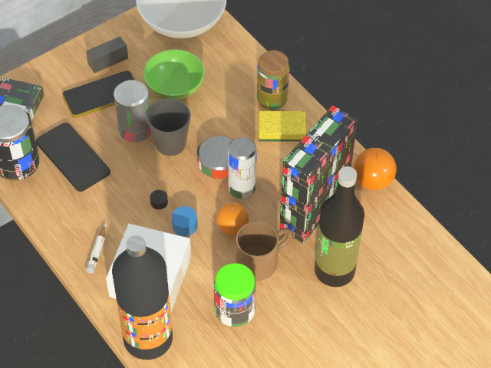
When you look at this picture and think about how far things are from the camera, which would you say is nearer, the cap located at (159, 199) or point (75, 318)?
The cap located at (159, 199)
How far is the marker located at (96, 251) from me, looking through this camera?
2.16 meters
Between point (91, 60) and point (118, 286), which is further from where the shot was taken?
Point (91, 60)
How far from the camera would you say the can located at (242, 167) is?
2.16 meters
Please compute the straight-line distance between the cap located at (159, 199) and point (316, 250).
0.33 meters
dist point (76, 317) to the jar located at (272, 80)?
0.89 meters
distance point (118, 286) and the can located at (242, 167)
0.40 meters
Please report the distance between the lens and the jar located at (272, 80).
2.29 meters
